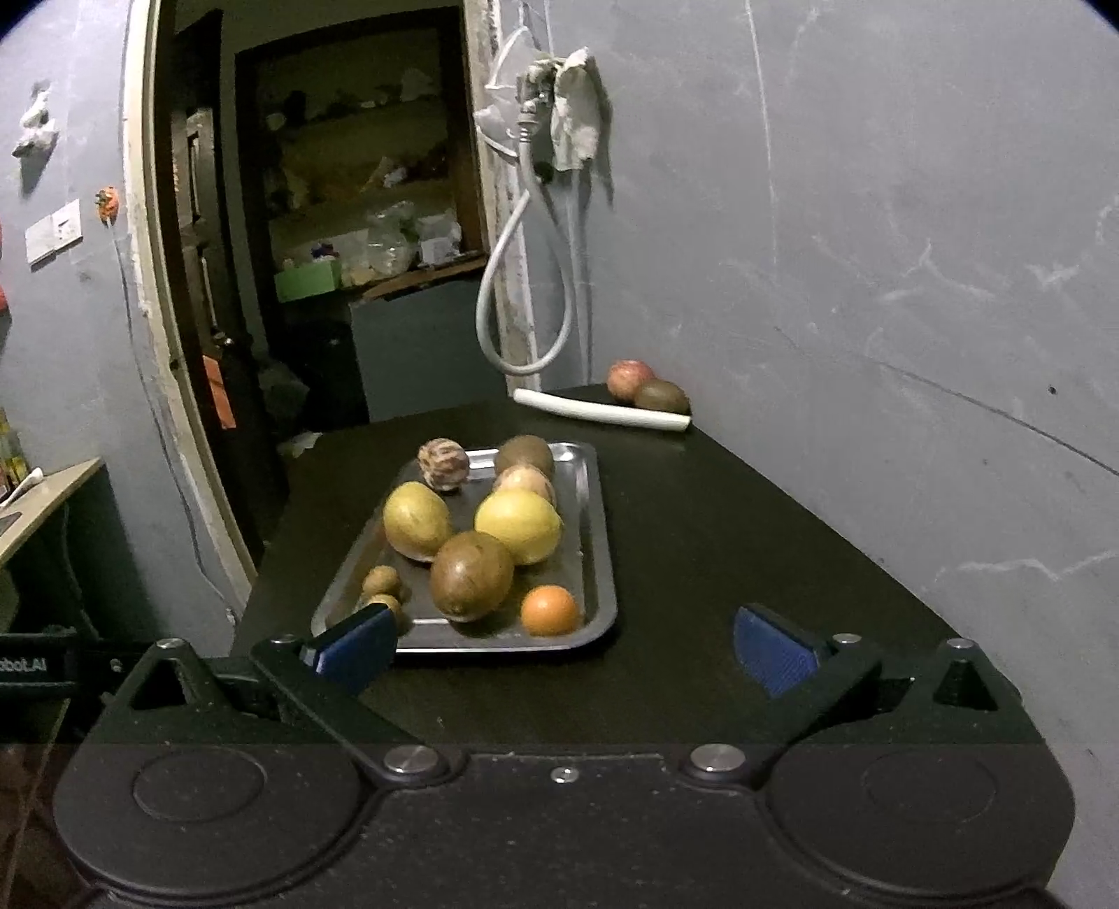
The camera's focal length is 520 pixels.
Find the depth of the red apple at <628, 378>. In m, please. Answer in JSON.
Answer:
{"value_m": 0.670}
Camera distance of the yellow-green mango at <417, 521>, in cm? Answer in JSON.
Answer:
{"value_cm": 38.0}
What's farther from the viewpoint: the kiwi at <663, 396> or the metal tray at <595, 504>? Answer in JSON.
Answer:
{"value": "kiwi"}
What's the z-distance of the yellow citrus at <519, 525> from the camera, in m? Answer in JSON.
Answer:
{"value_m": 0.361}
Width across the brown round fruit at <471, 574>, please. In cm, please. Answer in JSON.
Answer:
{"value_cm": 5.9}
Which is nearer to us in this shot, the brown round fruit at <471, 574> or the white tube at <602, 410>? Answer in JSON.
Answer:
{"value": "brown round fruit"}
